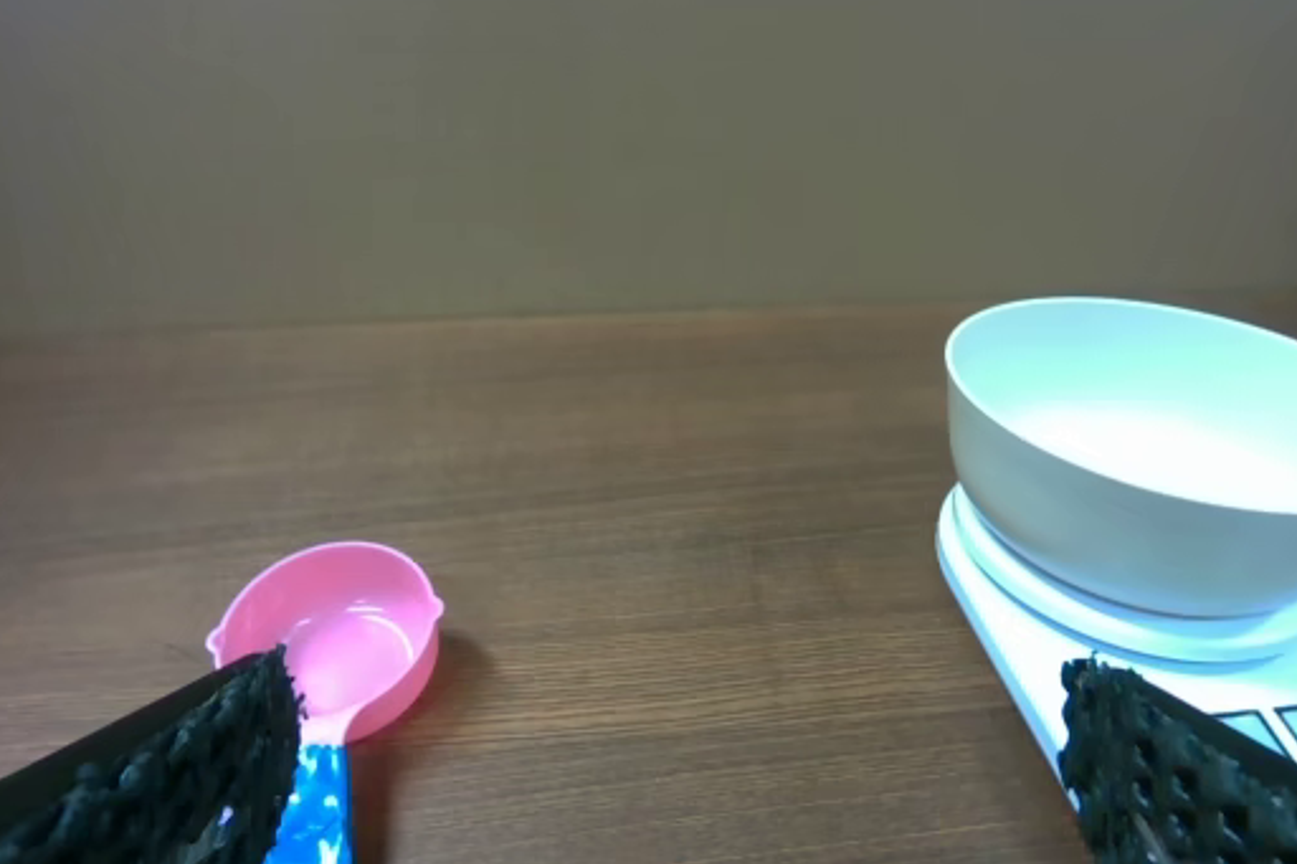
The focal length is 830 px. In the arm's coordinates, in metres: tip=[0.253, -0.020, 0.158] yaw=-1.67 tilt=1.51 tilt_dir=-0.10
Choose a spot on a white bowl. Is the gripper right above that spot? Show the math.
White bowl: at (1194, 462)
Going straight down, the gripper lands: below the image
Gap right in the image ≈ 0.224 m
Gap up in the image ≈ 0.243 m
Image right, in the arm's axes = (cos(yaw), sin(yaw)) = (cos(-1.67), sin(-1.67)) = (-0.099, -0.995)
Image up, in the arm's axes = (-sin(yaw), cos(yaw)) = (0.995, -0.099)
Move = gap right * image right + gap up * image up = 0.224 * (-0.099, -0.995) + 0.243 * (0.995, -0.099) = (0.220, -0.247) m
New position = tip + move = (0.253, -0.020) + (0.220, -0.247) = (0.473, -0.267) m
Length of the move = sqrt(0.220^2 + (-0.247)^2) = 0.331 m
Lined up (within 0.02 m)? 0.331 >= 0.02, so no
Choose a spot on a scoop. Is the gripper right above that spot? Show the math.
Scoop: at (345, 604)
Going straight down, the gripper lands: below the image
Gap right in the image ≈ -0.138 m
Gap up in the image ≈ 0.176 m
Image right, in the arm's axes = (cos(yaw), sin(yaw)) = (cos(-1.67), sin(-1.67)) = (-0.099, -0.995)
Image up, in the arm's axes = (-sin(yaw), cos(yaw)) = (0.995, -0.099)
Move = gap right * image right + gap up * image up = -0.138 * (-0.099, -0.995) + 0.176 * (0.995, -0.099) = (0.189, 0.120) m
New position = tip + move = (0.253, -0.020) + (0.189, 0.120) = (0.442, 0.100) m
Length of the move = sqrt(0.189^2 + 0.120^2) = 0.224 m
Lined up (within 0.02 m)? 0.224 >= 0.02, so no
